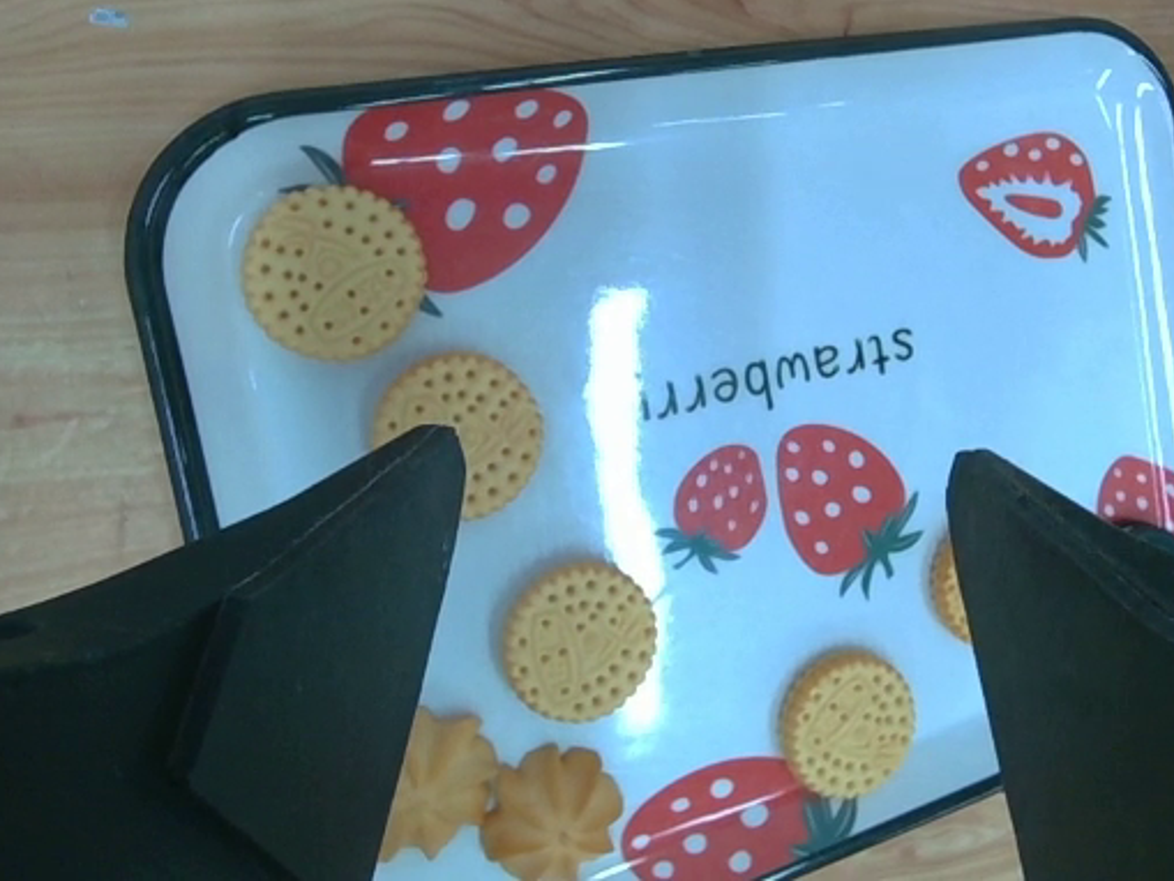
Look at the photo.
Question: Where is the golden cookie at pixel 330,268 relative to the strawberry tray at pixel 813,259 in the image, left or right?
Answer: Left

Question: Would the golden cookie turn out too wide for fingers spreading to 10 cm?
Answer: No

